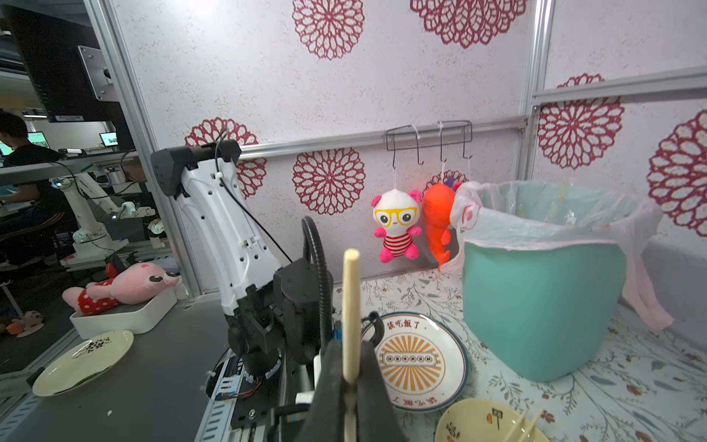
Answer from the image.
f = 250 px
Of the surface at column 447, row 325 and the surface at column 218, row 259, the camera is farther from the surface at column 447, row 325.
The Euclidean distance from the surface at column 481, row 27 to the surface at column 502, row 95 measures 179 millimetres.
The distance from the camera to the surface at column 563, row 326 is 357 millimetres.
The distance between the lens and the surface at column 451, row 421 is 356 millimetres.
